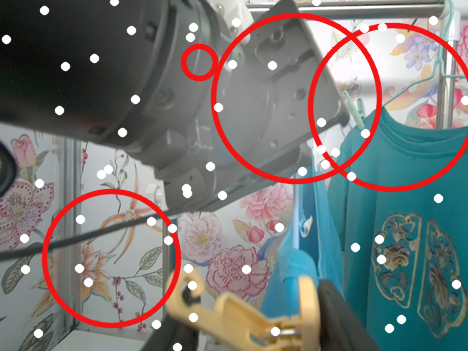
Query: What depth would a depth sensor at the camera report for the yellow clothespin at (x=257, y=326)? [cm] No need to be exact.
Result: Approx. 9 centimetres.
